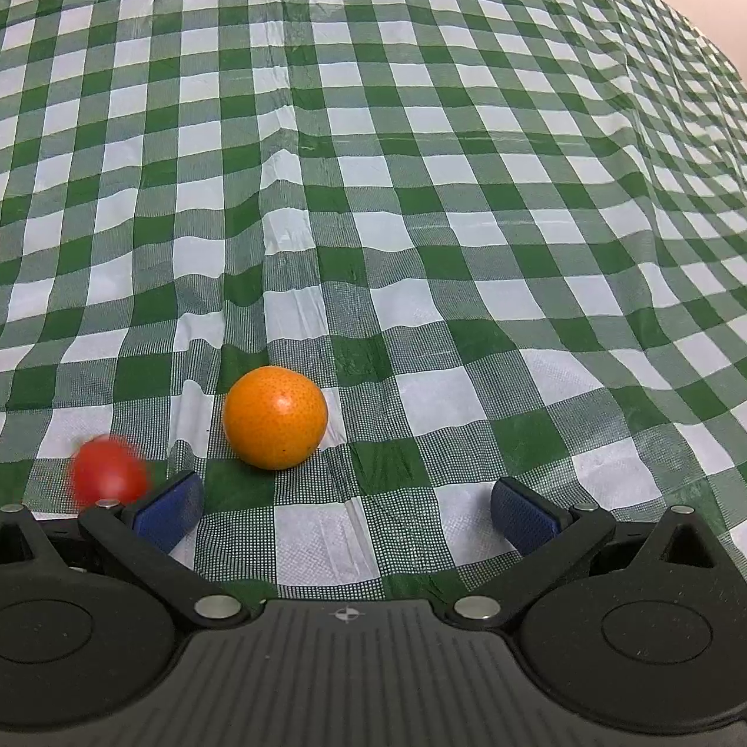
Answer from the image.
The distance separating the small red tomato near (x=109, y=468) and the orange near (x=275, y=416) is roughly two inches.
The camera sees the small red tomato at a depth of five inches.
